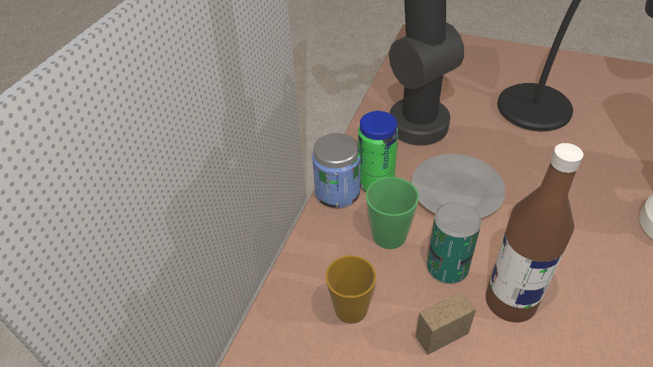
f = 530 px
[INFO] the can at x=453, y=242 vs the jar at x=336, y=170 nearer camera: can
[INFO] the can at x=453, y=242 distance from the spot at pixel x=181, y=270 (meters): 0.742
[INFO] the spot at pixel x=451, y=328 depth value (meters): 0.713
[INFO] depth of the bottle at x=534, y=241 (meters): 0.637
